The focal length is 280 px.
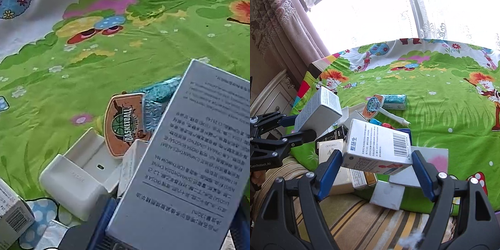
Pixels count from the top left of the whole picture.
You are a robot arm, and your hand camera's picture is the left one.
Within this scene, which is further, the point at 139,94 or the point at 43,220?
the point at 139,94

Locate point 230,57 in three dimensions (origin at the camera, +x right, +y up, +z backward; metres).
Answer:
(0.150, 0.099, -0.382)

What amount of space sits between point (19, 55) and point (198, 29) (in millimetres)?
298

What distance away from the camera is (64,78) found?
381 mm

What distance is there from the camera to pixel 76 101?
1.143ft

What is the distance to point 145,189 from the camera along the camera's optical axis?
0.102m

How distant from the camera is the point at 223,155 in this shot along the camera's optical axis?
0.103 meters

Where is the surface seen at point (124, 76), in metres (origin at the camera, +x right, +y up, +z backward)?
(-0.002, 0.064, -0.372)

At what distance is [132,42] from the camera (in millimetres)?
426

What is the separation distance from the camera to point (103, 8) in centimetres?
51.4

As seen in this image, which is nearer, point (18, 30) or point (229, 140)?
point (229, 140)

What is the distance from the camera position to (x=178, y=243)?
93 millimetres

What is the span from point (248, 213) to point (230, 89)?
0.052m

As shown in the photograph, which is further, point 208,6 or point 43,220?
point 208,6

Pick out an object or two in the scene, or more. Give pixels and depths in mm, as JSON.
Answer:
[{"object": "tall grey box", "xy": [195, 163], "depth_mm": 103}]

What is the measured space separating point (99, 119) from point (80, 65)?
0.372 feet

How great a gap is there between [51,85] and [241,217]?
32.7cm

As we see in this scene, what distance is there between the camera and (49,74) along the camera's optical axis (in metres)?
0.392
